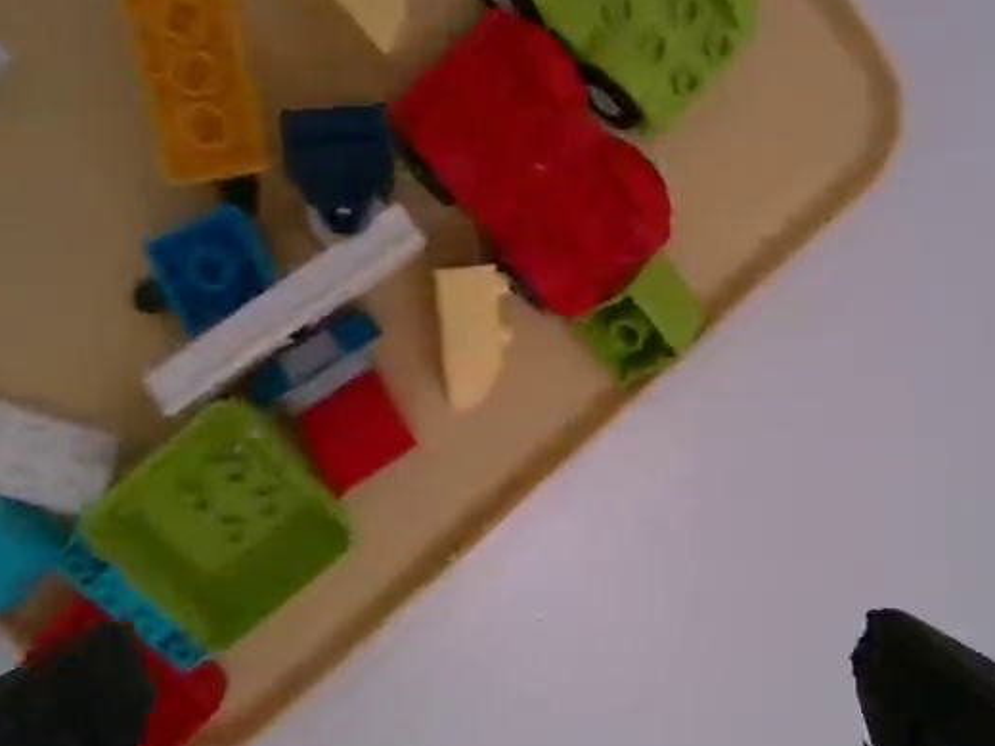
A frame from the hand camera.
- hey, could you tell me where the long white bar is compared to the gripper's fingertips? i'd like x, y, z in cm, with the camera's axes being x right, y down, z forward.
= (-6.8, -5.7, 13.7)
